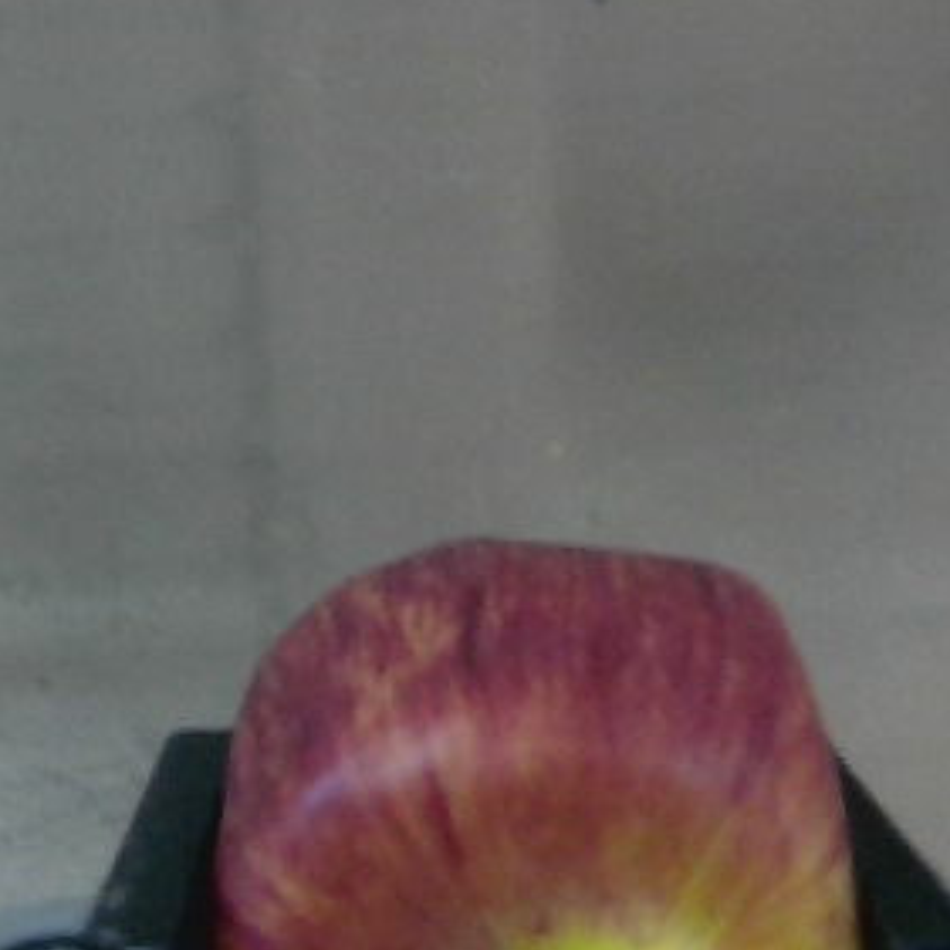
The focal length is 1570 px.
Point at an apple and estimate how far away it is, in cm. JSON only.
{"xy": [529, 826], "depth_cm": 12.6}
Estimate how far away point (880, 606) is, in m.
0.275
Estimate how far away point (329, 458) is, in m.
0.274
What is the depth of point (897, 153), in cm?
26.8
